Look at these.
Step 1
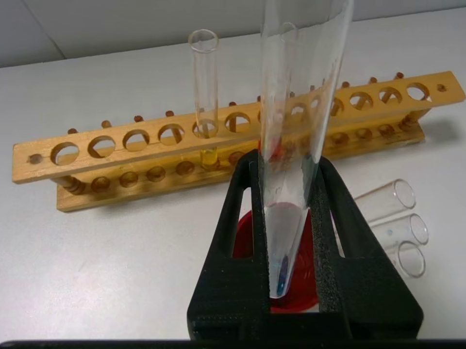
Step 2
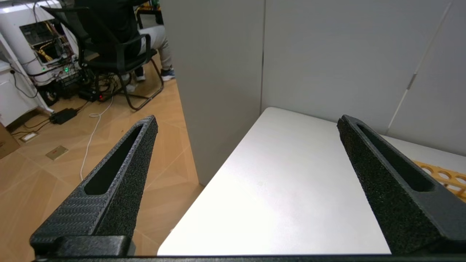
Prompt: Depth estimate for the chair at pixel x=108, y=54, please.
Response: I'd estimate 217.5 centimeters.

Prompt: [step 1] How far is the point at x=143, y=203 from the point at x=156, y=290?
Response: Around 9.2 centimeters, point to point.

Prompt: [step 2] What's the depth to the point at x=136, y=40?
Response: 214.9 centimeters.

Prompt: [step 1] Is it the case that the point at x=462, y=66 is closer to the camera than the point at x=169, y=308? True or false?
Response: False

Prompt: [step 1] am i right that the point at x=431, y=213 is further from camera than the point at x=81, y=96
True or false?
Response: False

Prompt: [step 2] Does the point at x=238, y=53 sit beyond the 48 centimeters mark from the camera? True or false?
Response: True

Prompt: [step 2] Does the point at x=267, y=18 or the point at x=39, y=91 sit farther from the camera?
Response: I'd go with the point at x=39, y=91.

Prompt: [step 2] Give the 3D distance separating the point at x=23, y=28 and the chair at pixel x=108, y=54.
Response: Close to 80.1 centimeters.

